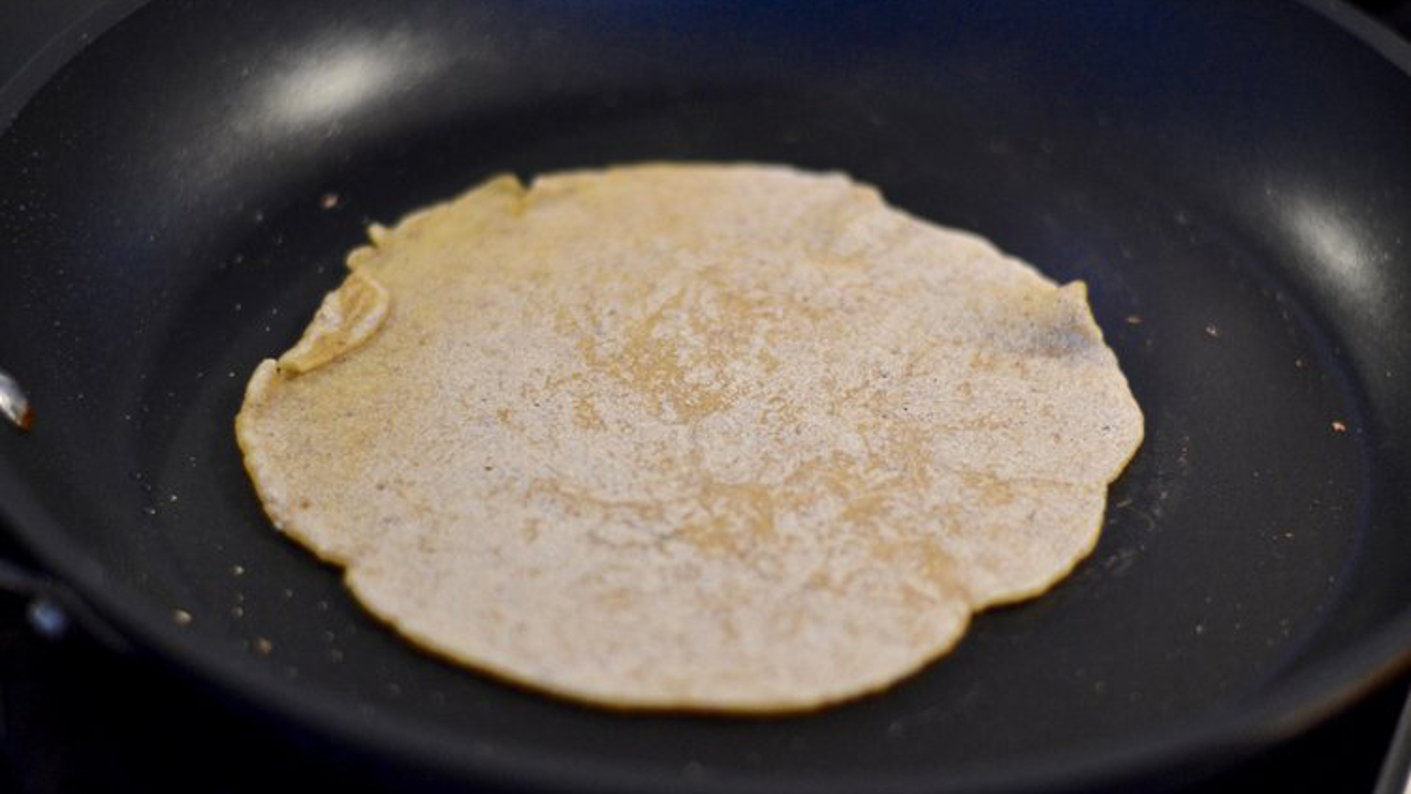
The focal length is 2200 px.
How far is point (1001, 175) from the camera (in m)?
0.488
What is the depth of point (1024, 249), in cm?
47.0
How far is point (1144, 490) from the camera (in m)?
0.414
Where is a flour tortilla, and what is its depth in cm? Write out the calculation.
Pixel: (689, 435)
Edges: (237, 428), (1141, 435)
Apparent span = √((1141 - 237)² + (435 - 428)²) = 904 px
Actual span ≈ 17.0 cm
Depth = focal length × actual span / apparent span = 2200 × 17.0 / 904 = 41.4 cm
